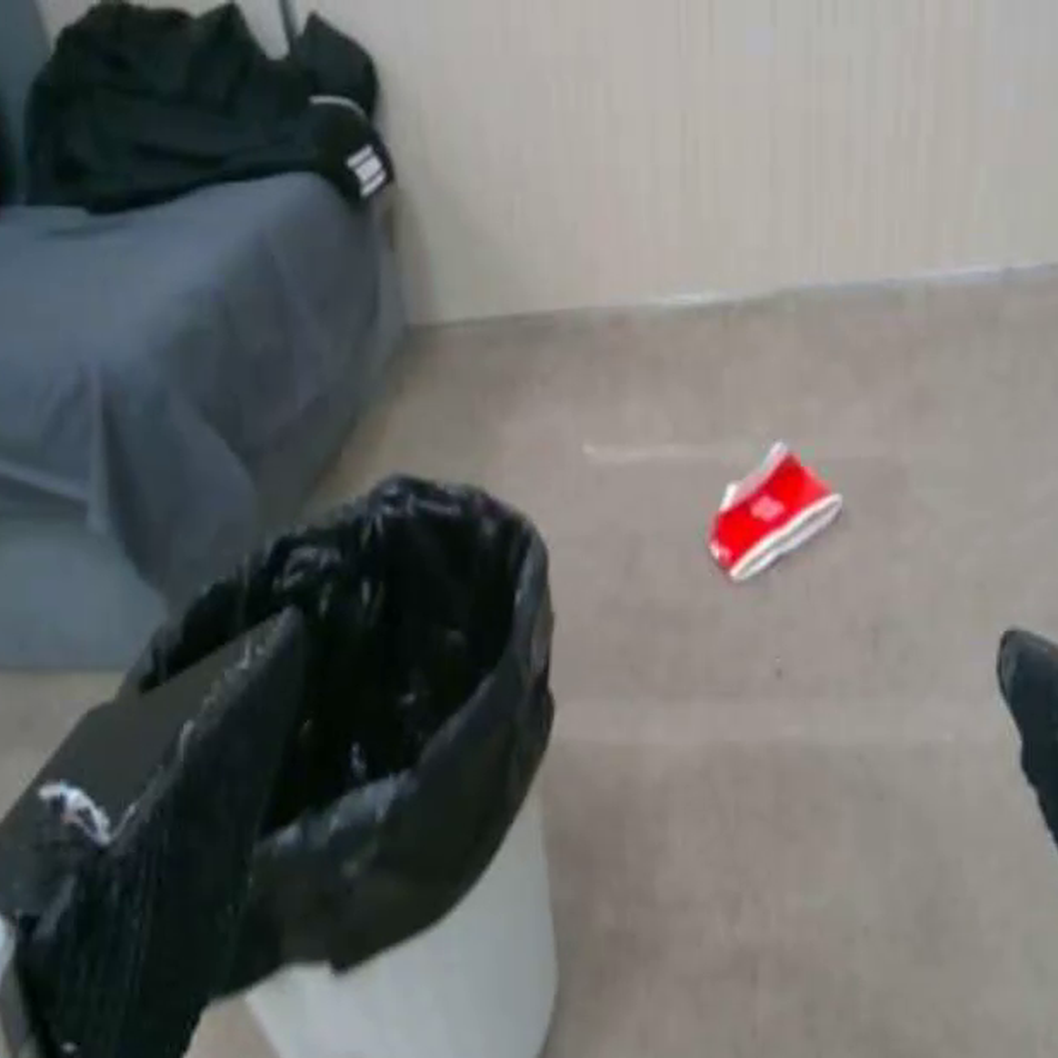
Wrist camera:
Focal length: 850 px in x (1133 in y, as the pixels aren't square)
[request] Is the bin at x=417, y=998 or the carton at x=772, y=511 the nearer one?
[reply] the bin
[request] Estimate the physical length of the carton at x=772, y=511 from the picture.
[reply] approximately 14.6 centimeters
[request] how far between the carton at x=772, y=511 and the bin at x=417, y=998
[reply] approximately 61.5 centimeters
